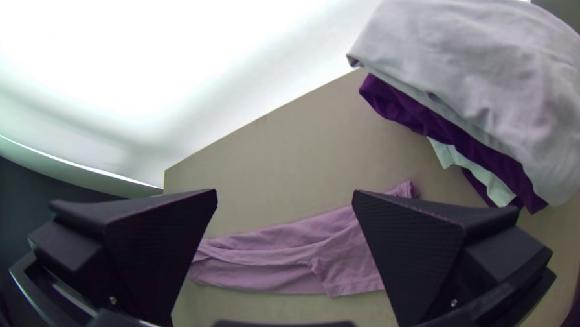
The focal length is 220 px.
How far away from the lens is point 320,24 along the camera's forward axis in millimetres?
390

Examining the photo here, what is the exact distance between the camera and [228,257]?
0.51 metres

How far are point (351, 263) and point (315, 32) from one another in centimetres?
45.2

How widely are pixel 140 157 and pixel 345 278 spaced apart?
93.4 centimetres

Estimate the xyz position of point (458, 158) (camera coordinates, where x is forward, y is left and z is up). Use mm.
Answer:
(226, -216, -1)

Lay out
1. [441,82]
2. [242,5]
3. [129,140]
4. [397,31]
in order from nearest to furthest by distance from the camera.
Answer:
[441,82] → [397,31] → [242,5] → [129,140]

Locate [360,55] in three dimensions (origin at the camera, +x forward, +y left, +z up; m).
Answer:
(0.223, -0.082, 0.121)

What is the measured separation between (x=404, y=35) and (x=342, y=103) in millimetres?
236

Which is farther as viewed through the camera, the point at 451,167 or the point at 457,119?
the point at 451,167

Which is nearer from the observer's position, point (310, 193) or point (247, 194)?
point (310, 193)

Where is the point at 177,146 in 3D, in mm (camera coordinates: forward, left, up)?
(801, 444, 59)

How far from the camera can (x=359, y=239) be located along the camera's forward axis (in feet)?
1.12

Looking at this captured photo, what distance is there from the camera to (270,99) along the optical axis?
1.843 feet

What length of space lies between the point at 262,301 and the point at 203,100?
21.21 inches

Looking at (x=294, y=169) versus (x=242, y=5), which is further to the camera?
(x=294, y=169)

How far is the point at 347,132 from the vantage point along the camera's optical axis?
39.6cm

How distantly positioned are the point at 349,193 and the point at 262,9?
0.37m

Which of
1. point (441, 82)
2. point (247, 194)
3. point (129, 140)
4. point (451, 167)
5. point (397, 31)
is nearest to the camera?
point (441, 82)

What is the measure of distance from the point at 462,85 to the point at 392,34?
9.4 cm

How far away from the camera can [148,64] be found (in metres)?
0.40

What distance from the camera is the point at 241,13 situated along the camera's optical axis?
344 mm

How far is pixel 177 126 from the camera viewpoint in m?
0.67

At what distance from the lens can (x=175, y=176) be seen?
78.6 cm
